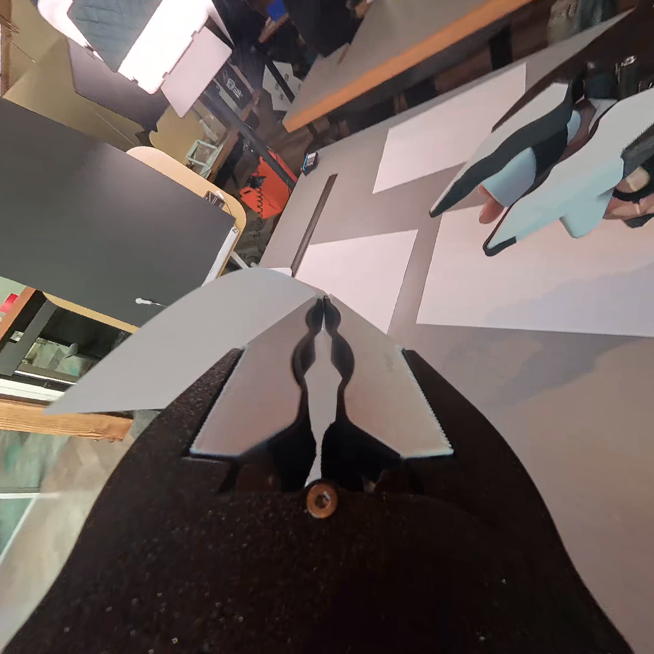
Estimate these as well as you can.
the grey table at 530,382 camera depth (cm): 31.1
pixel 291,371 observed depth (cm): 8.7
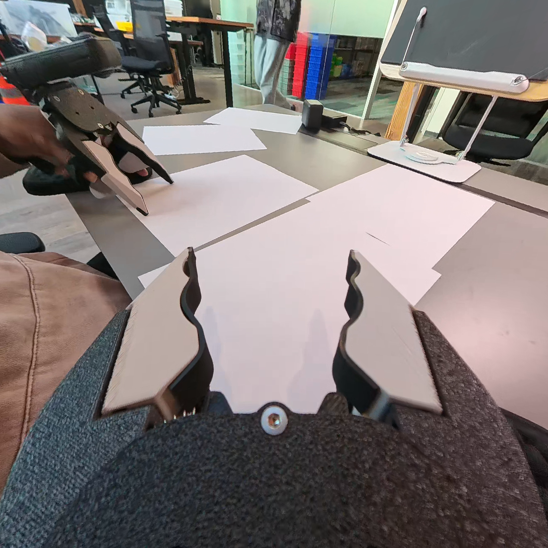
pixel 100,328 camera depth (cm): 21.0
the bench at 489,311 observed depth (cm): 24.4
